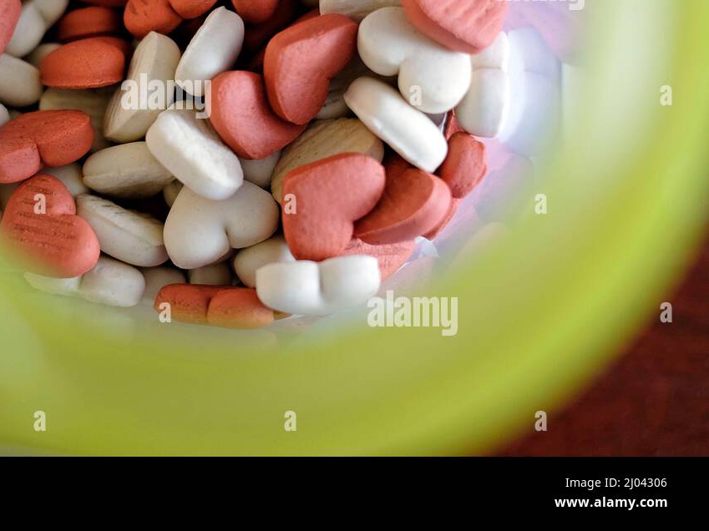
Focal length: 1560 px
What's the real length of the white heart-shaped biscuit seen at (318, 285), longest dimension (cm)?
1.2
